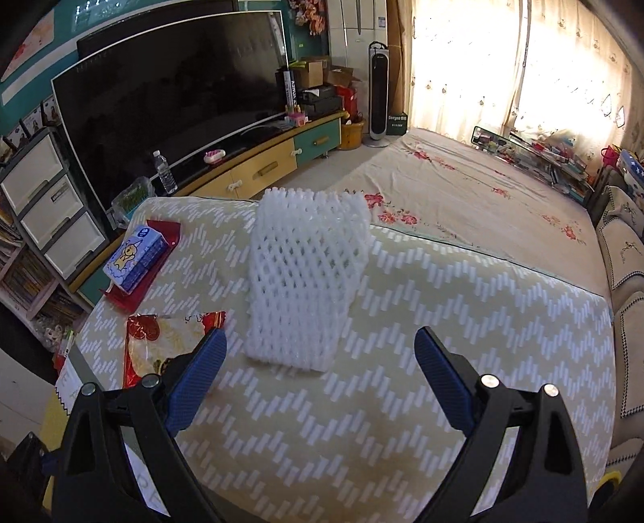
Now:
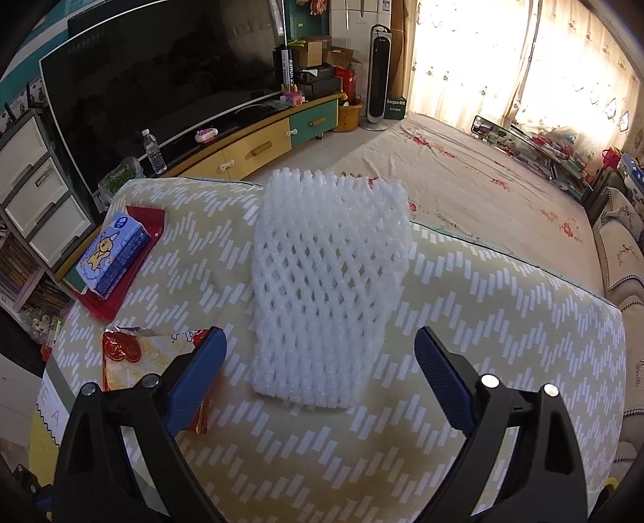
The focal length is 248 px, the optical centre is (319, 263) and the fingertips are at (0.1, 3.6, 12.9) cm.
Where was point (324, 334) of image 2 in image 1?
[302, 312]
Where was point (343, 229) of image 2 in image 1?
[319, 233]
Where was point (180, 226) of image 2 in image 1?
[194, 236]
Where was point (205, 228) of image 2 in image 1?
[214, 237]
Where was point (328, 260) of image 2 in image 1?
[307, 257]
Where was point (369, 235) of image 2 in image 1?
[338, 237]
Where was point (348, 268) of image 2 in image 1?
[321, 262]
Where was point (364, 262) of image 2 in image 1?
[333, 257]
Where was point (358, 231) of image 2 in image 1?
[330, 234]
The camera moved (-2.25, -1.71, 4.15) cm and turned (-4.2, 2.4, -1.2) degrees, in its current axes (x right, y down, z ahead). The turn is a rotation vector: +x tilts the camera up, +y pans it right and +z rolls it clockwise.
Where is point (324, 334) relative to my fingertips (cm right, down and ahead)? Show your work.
Same point in image 1: (302, 312)
Lens distortion: small
Without the rotation = (302, 312) rotated by (4.2, -2.4, 1.2) degrees = (291, 293)
Disparity in y = 293 - 334 = -41 px
Pixels from centre = 293 - 263 = 30 px
Depth = (focal length * move down - pixels from centre * move ahead) / disparity = (248 * (-1.71) - 30 * 4.15) / (-41) = (-424.08 - 124.5) / (-41) = -548.58 / (-41) = 13.4 cm
Right of the camera: about 0.3 cm
Down from the camera: about 4.0 cm
From the fingertips = (right, down, depth) - fingertips = (0.3, 4.0, 13.4) - (0.1, 3.6, 12.9) = (0.2, 0.4, 0.5) cm
Would the fingertips close on that exact spot? yes
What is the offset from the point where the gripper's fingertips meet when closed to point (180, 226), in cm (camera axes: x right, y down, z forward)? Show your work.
Same point in image 1: (194, 236)
Lens distortion: significant, but it mostly cancels in the depth
Without the rotation = (194, 236) rotated by (4.2, -2.4, 1.2) degrees = (180, 214)
Disparity in y = 214 - 226 = -12 px
Pixels from centre = 214 - 263 = -49 px
Depth = (focal length * move down - pixels from centre * move ahead) / disparity = (248 * (-1.71) - (-49) * 4.15) / (-12) = (-424.08 - (-203.35)) / (-12) = -220.73 / (-12) = 18.4 cm
Right of the camera: about -11.7 cm
Down from the camera: about -3.1 cm
From the fingertips = (right, down, depth) - fingertips = (-11.7, -3.1, 18.4) - (0.1, 3.6, 12.9) = (-11.8, -6.7, 5.5) cm
Would the fingertips close on that exact spot? no
